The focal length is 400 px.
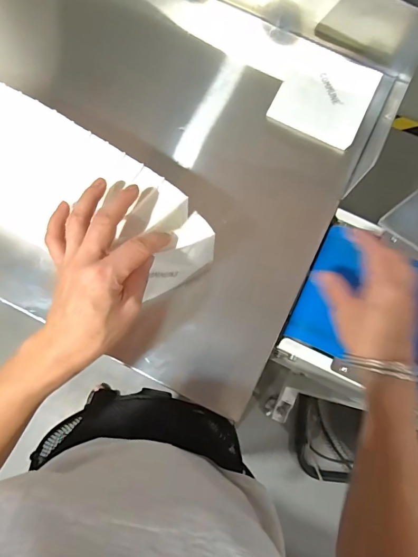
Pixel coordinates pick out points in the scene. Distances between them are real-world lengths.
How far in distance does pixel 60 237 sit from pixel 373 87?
44.5 cm

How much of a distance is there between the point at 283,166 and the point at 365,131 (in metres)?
0.114

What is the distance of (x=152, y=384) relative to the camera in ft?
1.720

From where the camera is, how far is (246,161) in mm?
564

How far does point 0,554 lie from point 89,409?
29.9cm

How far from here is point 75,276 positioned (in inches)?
12.35

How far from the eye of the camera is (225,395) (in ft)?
1.516

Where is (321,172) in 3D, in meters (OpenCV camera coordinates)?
(0.149, -0.140, 0.528)

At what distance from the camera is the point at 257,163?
559mm

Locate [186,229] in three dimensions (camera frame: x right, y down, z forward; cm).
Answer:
(-2.1, -4.6, 37.2)

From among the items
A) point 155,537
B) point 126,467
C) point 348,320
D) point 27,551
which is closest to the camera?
point 27,551

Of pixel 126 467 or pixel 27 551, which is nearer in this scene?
pixel 27 551

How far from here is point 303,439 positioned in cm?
125.7

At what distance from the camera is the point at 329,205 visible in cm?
51.0

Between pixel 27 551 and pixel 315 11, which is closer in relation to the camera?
pixel 27 551

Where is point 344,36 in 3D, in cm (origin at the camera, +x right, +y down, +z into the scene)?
(18.0, -32.0, 52.6)

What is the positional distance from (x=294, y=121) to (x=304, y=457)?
3.509 ft

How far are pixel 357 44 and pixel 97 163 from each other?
0.391m

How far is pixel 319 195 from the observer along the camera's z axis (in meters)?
0.518

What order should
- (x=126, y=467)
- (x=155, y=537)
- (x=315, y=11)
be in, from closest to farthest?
(x=155, y=537), (x=126, y=467), (x=315, y=11)

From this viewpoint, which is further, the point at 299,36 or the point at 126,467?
the point at 299,36

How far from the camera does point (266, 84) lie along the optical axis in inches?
21.24

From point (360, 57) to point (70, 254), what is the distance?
1.536 feet
